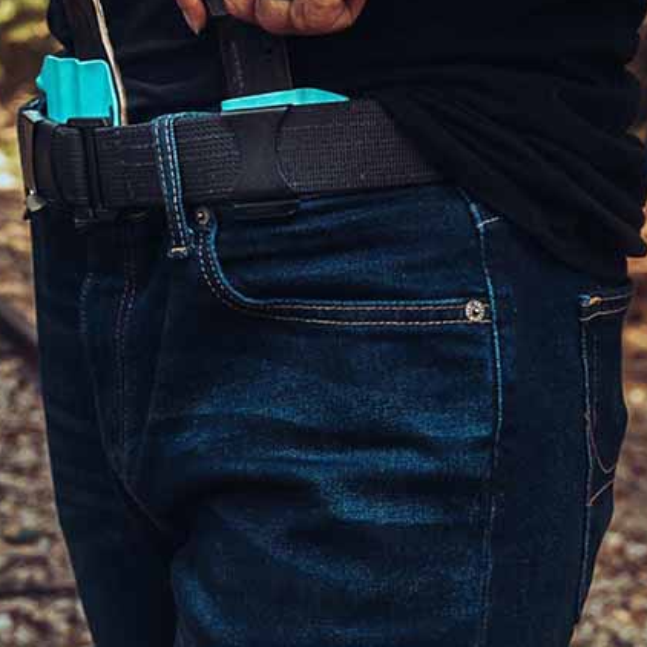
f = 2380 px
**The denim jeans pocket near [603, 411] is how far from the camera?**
111.8 cm from the camera.

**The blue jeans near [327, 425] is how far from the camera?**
107.0 cm from the camera.

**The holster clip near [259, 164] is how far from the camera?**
108.4 cm from the camera.

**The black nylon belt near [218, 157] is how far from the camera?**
109.0 cm from the camera.

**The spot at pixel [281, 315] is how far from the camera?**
108.4 cm from the camera.

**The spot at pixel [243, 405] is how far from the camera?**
109.1 cm from the camera.

